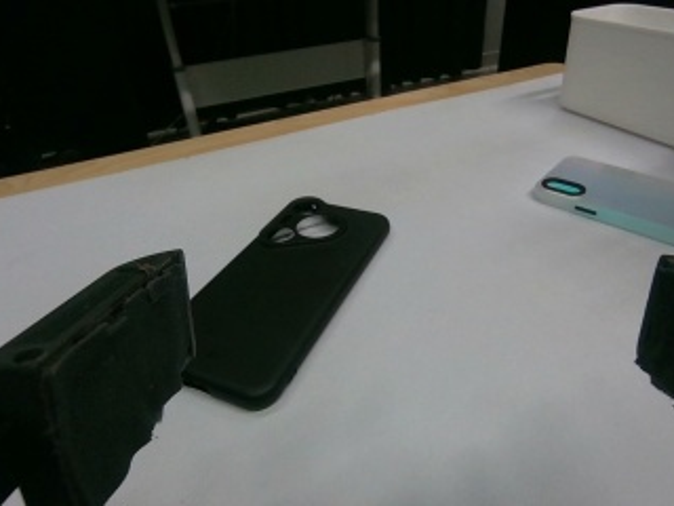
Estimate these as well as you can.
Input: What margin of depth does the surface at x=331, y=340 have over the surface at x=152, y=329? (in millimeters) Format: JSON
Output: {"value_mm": 164}
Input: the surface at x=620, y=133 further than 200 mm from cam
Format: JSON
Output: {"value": true}
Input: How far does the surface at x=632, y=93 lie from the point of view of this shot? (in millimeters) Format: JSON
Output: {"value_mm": 406}
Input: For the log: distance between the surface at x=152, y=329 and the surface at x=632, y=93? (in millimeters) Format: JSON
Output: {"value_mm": 478}
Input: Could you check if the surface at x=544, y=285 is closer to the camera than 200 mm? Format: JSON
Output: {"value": false}
